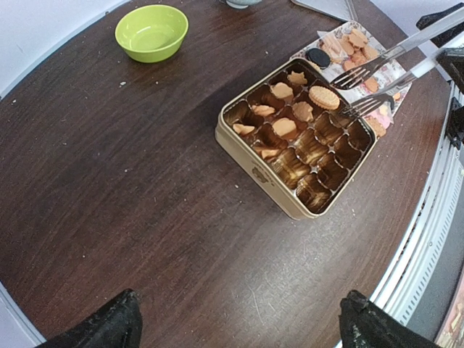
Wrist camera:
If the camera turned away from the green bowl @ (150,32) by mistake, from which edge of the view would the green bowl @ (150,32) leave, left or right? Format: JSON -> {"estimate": "left"}
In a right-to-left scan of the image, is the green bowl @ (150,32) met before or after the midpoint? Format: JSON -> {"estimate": "after"}
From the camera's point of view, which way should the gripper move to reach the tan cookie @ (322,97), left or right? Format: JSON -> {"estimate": "right"}
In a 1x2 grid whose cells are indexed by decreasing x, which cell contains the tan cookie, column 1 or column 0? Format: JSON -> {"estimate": "column 0"}
